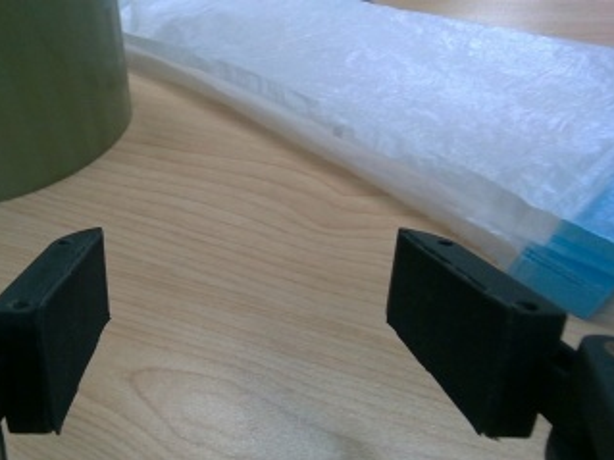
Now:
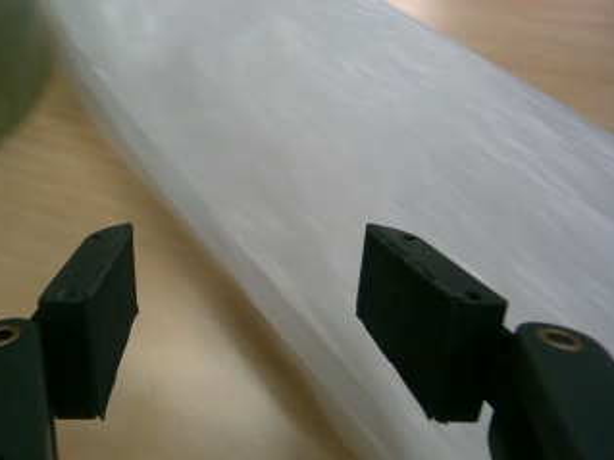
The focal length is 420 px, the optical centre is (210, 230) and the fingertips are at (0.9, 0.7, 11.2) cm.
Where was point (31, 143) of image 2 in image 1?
[120, 161]
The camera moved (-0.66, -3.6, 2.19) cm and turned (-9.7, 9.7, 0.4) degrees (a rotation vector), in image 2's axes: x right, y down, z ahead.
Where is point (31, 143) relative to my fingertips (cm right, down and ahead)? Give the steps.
Same point in image 1: (120, 161)
Lens distortion: small
With the camera's turn undone = (120, 161) rotated by (9.7, -9.7, -0.4) degrees = (35, 80)
Parallax in y = 80 - 143 = -63 px
Pixels from centre = 80 - 230 = -150 px
Depth = (focal length * move down - pixels from centre * move ahead) / parallax = (420 * (-3.6) - (-150) * 2.19) / (-63) = (-1512 - (-328.5)) / (-63) = -1183.5 / (-63) = 18.8 cm
Right of the camera = (x - centre x) * depth / focal length = (31 - 210) * 18.8 / 420 = -8.0 cm
Down from the camera = (y - centre y) * depth / focal length = (143 - 230) * 18.8 / 420 = -3.9 cm
From the fingertips = (right, down, depth) - fingertips = (-8.0, -3.9, 18.8) - (0.9, 0.7, 11.2) = (-8.9, -4.6, 7.6) cm
Between the fingers? no
